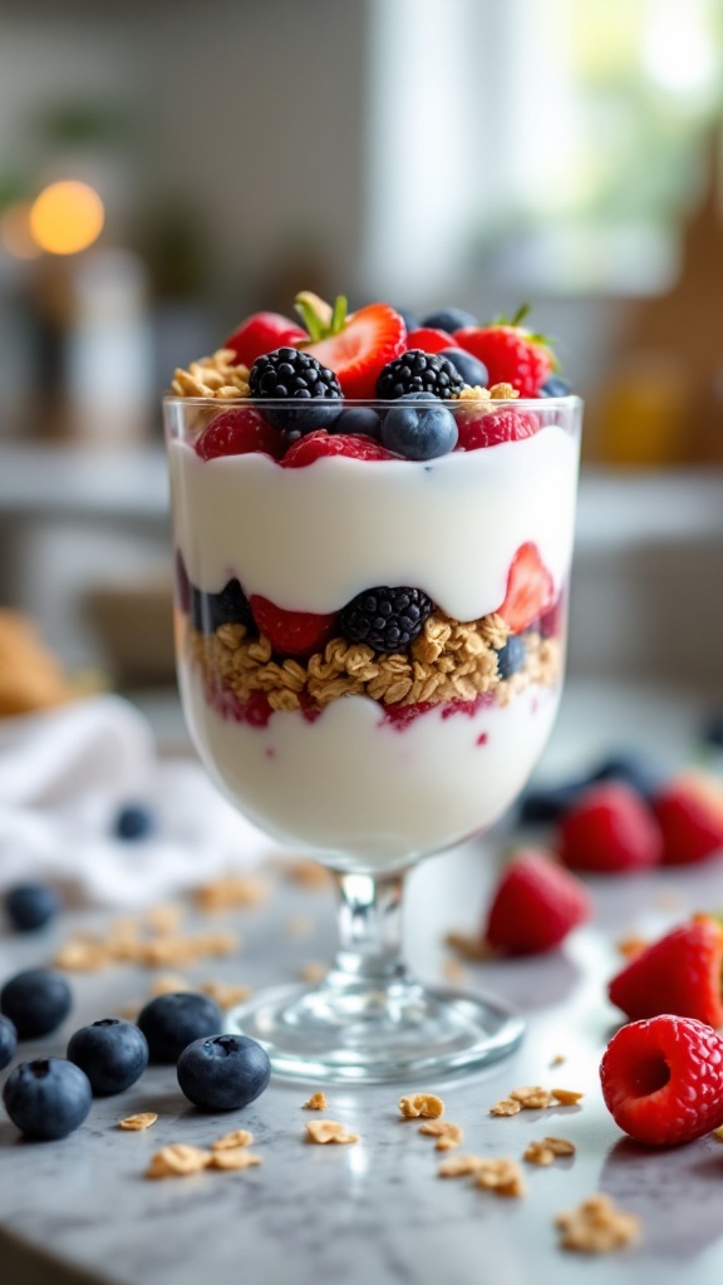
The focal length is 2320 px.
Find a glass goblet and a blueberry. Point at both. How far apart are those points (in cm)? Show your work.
Glass goblet: pixel (370, 680), depth ≈ 47.6 cm
Blueberry: pixel (224, 1072), depth ≈ 45.5 cm
Offset in the image plane ≈ 8.2 cm
Depth offset = 47.6 - 45.5 = 2.1 cm
Straight-line distance = √(offset in the image plane² + depth offset²) = √(8.2² + 2.1²) = 8.5 cm
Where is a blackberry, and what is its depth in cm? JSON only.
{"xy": [385, 618], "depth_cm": 46.8}
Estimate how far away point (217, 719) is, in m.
0.50
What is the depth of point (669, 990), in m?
0.50
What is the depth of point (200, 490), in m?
0.49
